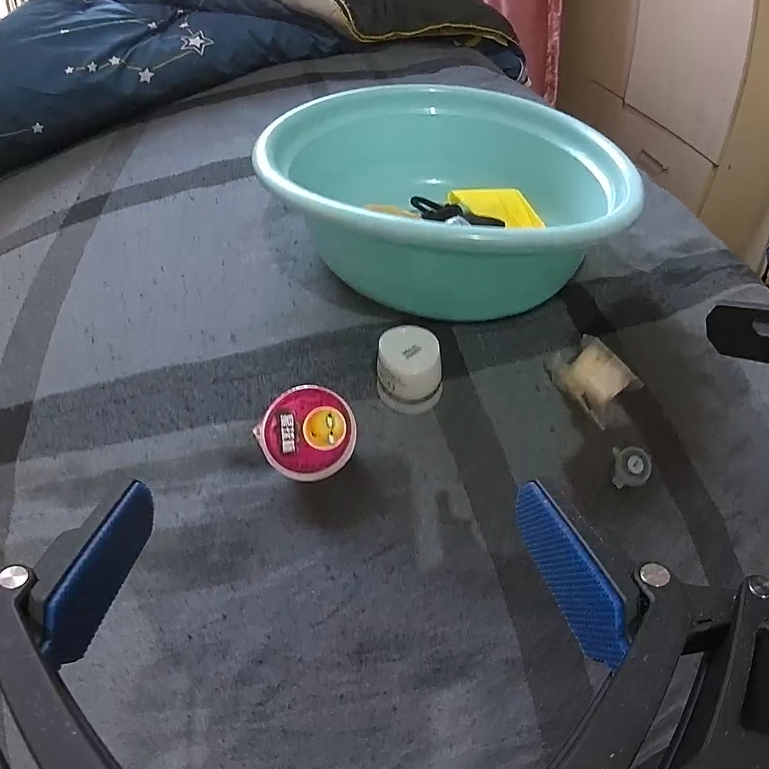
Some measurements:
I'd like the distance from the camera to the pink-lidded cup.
8.1 inches.
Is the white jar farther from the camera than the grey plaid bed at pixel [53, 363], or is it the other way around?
The grey plaid bed.
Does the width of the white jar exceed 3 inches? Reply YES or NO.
NO.
